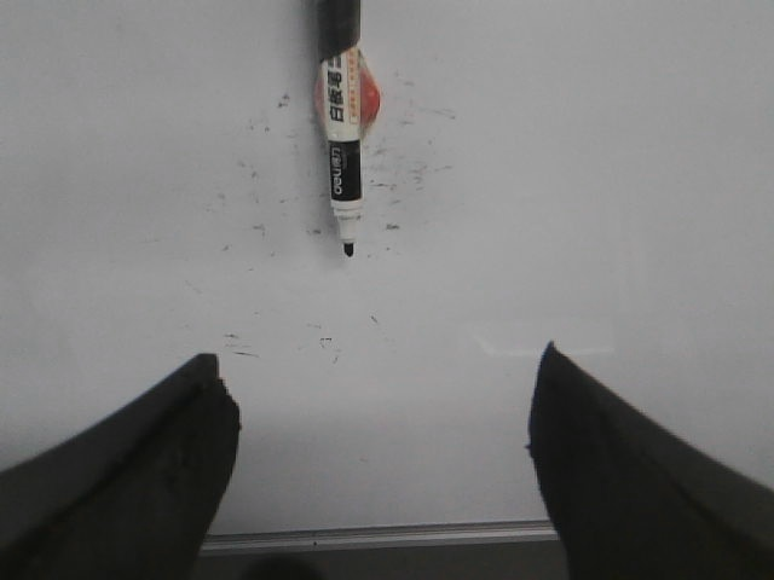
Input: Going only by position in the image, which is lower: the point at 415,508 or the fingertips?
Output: the point at 415,508
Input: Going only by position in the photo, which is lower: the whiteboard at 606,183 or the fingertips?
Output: the fingertips
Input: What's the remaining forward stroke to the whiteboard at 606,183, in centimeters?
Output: approximately 19.2 centimeters
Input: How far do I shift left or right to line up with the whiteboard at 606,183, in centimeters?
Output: right: 11.1 centimeters
